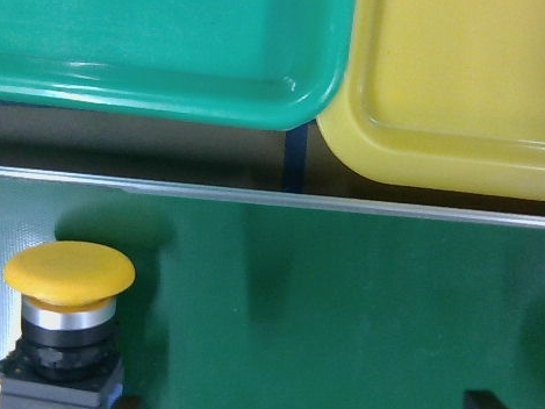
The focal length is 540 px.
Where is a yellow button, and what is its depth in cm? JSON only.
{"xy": [61, 273], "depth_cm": 16.8}
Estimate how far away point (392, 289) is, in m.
0.189
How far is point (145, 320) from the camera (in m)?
0.191
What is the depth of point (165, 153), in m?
0.252
